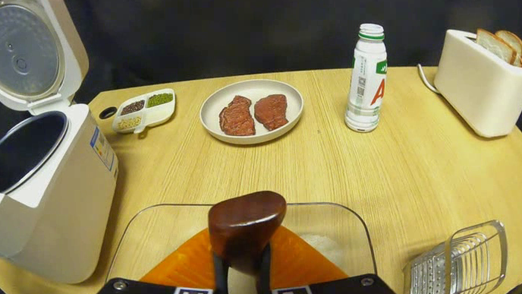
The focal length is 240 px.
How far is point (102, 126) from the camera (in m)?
0.57
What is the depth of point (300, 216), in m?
0.26
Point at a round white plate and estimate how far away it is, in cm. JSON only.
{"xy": [253, 89], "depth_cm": 55.0}
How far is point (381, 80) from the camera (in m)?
0.32
